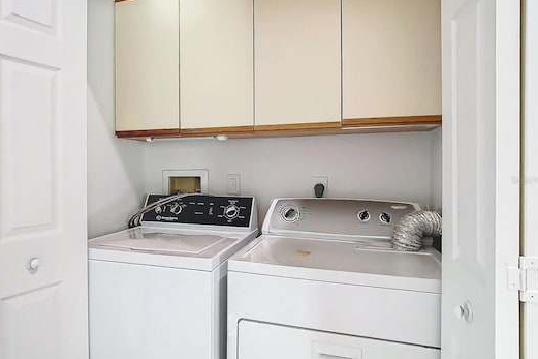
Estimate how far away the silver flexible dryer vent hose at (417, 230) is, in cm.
149.7
